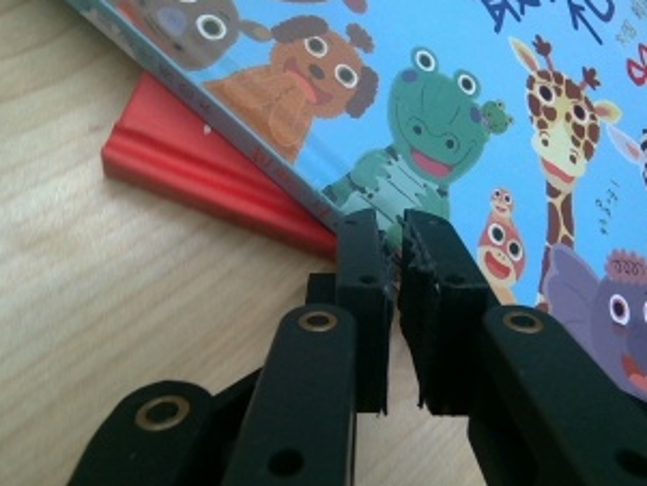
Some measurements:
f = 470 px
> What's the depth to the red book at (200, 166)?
0.108m.
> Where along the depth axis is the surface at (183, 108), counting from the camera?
0.110m.
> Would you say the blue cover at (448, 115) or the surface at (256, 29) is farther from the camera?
The blue cover at (448, 115).
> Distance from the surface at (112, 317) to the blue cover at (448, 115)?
0.102m.
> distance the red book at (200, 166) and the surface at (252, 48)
0.029m.
